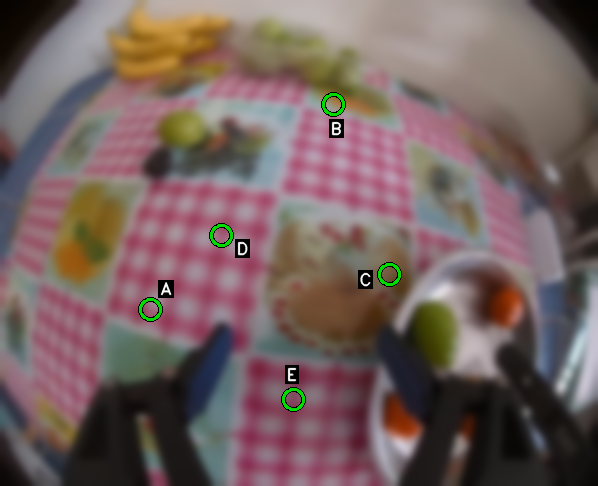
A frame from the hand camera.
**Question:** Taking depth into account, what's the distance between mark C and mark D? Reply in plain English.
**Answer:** In the real scene, mark C and mark D are separated by 13.3 cm, point to point.

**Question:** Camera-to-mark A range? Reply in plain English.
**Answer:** The camera is separated from mark A by 13.8 cm.

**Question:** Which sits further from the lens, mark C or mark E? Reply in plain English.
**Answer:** Between mark C and mark E, the one that lies farther from the camera is mark C.

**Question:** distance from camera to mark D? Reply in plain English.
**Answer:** The range from the camera to mark D is 16.2 cm.

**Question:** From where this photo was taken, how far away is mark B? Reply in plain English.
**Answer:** Mark B is at a depth of 22.2 cm.

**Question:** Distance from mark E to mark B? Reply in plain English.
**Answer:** Mark E lies at a distance from mark B of about 29.6 cm.

